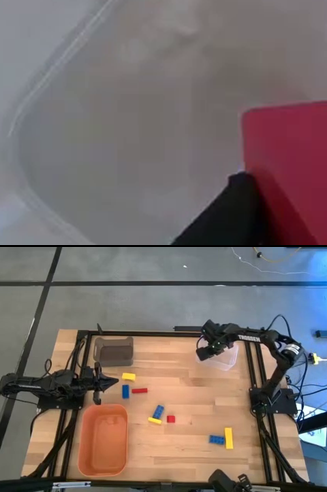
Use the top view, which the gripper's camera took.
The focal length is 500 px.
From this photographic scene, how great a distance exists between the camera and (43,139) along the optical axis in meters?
0.136

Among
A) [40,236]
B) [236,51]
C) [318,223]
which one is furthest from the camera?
[40,236]

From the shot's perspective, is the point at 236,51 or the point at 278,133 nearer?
the point at 278,133

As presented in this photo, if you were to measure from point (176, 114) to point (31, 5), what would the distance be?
4.4cm

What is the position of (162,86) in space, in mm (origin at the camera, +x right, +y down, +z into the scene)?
(0, -9, 128)

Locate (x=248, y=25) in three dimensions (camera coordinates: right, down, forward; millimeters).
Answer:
(21, -24, 120)

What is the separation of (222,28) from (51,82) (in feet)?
0.149

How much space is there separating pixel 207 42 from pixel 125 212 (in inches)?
1.96

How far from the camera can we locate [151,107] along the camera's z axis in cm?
12.9

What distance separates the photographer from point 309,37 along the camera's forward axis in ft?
0.387

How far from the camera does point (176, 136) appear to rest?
0.425ft

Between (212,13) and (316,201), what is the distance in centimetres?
5.6

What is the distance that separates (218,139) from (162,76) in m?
0.021

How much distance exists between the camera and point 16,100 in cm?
13.6

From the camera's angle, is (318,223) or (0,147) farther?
(0,147)

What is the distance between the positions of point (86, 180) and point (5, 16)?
4.6cm

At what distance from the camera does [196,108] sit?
0.127 metres

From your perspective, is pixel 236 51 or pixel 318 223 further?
pixel 236 51

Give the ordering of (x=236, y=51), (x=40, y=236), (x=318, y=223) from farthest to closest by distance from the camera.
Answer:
1. (x=40, y=236)
2. (x=236, y=51)
3. (x=318, y=223)

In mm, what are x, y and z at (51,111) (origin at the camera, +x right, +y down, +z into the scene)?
(-27, -3, 135)

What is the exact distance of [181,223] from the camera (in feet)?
0.441

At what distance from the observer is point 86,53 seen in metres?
0.130

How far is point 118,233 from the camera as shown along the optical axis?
0.138 meters
